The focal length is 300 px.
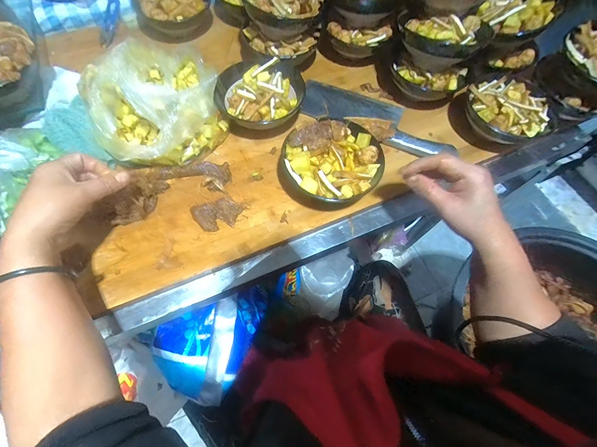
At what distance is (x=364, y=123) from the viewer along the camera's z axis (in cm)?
46.4

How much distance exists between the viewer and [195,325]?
477mm

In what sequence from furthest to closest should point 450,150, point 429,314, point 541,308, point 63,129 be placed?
point 429,314 → point 450,150 → point 63,129 → point 541,308

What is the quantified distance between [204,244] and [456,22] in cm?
51.8

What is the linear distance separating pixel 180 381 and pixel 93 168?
34.5 centimetres

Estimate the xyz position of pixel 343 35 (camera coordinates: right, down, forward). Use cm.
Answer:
(7.8, -32.9, 51.7)

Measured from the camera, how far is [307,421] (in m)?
0.24

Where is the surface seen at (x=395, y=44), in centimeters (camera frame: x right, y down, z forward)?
(15.4, -28.3, 46.6)

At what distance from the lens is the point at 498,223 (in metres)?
0.29

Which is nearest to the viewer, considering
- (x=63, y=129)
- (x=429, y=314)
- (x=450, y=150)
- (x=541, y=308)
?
(x=541, y=308)

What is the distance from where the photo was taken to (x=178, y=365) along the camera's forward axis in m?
0.47

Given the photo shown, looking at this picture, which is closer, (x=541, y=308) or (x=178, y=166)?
(x=541, y=308)

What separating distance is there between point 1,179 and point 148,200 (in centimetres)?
15.6

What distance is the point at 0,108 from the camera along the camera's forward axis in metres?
0.41

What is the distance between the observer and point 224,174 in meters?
0.40

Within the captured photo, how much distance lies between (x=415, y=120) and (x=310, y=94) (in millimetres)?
199

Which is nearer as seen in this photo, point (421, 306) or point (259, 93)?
point (259, 93)

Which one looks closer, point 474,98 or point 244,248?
point 244,248

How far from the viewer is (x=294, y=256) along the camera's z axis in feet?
1.25

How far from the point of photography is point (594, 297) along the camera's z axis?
0.78 meters

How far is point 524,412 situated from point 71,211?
39.9cm

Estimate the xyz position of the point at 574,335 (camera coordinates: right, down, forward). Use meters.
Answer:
(0.288, 0.118, 0.308)

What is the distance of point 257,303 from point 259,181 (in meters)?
0.24
